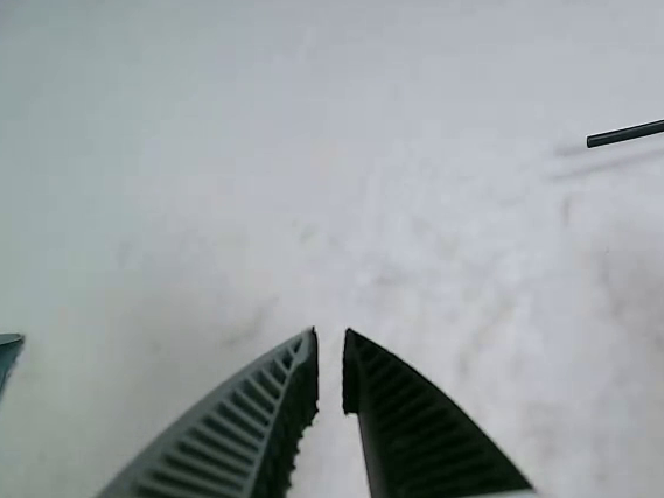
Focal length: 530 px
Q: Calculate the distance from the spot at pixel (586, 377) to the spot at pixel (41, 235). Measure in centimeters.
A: They're about 22.8 centimeters apart.
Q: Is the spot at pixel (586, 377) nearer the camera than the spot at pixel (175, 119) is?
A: yes
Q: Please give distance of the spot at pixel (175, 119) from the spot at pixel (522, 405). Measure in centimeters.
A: Looks like 20.0 centimeters.
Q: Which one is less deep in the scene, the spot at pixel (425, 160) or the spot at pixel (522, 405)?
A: The spot at pixel (522, 405) is nearer the lens.
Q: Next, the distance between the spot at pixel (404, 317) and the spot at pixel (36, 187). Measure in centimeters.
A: Roughly 18.2 centimeters in a straight line.
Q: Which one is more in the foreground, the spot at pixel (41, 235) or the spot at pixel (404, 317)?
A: The spot at pixel (404, 317), it seems.
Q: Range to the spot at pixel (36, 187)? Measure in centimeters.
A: Estimated at 25.1 centimeters.
